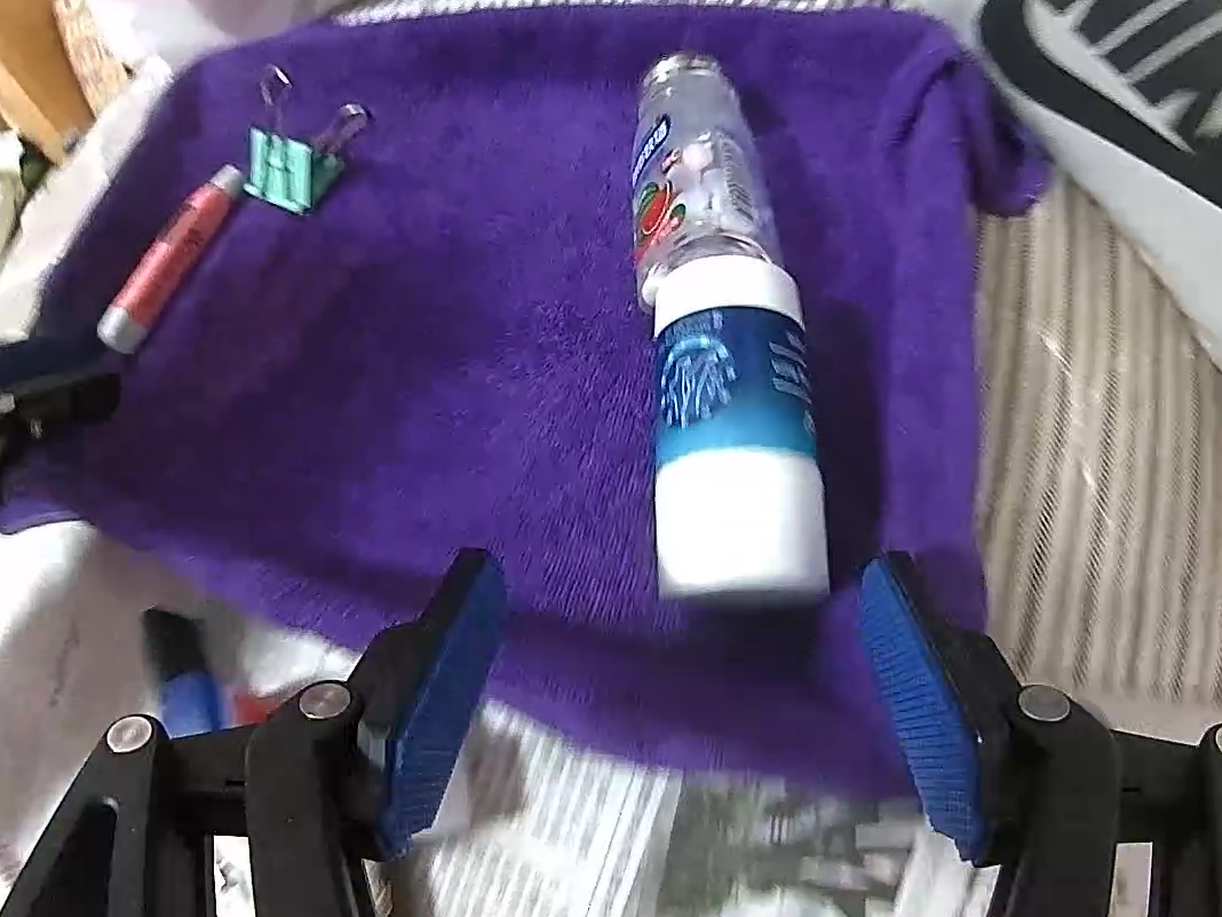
* **width of the blue-and-white tube (centimeters):** 3
* **the blue-and-white tube real-world length (centimeters):** 8
* **farther from viewpoint the purple towel vs the white Nike bag:** purple towel
* **deeper of the green binder clip and the blue-and-white tube:** green binder clip
